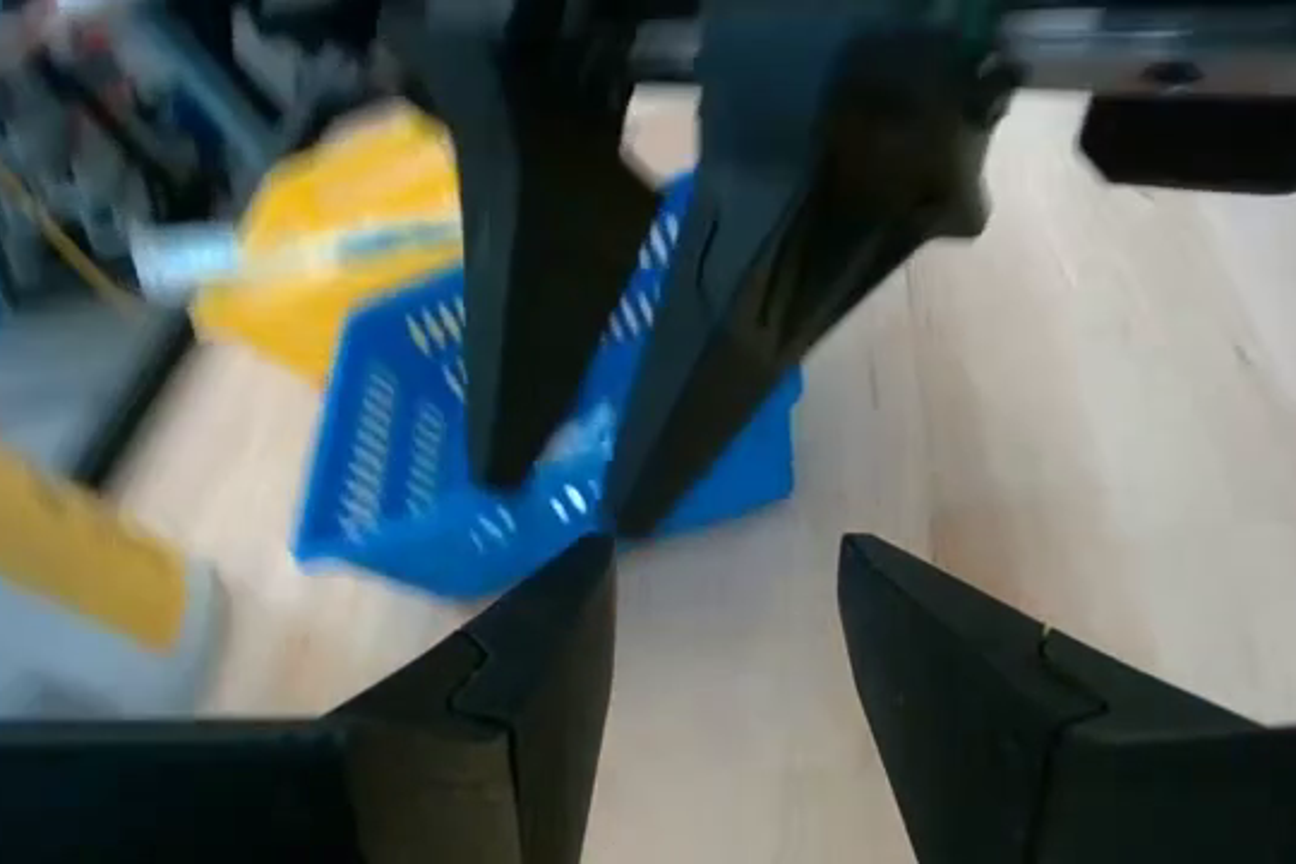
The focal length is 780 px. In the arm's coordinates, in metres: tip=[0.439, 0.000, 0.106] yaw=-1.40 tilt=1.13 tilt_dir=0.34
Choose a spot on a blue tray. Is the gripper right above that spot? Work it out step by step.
Blue tray: pixel (464, 546)
Spot straight below the gripper: (860, 812)
Error right in the image ≈ -0.097 m
Error up in the image ≈ 0.073 m
Image right, in the arm's axes = (cos(yaw), sin(yaw)) = (cos(-1.40), sin(-1.40)) = (0.170, -0.985)
Image up, in the arm's axes = (-sin(yaw), cos(yaw)) = (0.985, 0.170)
Move = error right × image right + error up × image up = -0.097 × (0.170, -0.985) + 0.073 × (0.985, 0.170) = (0.055, 0.108) m
Goal = tip + move = (0.439, 0.000) + (0.055, 0.108) = (0.494, 0.108) m
Length of the move = √(0.055² + 0.108²) = 0.121 m
Lined up (within 0.02 m)? 0.121 ≥ 0.02, so no
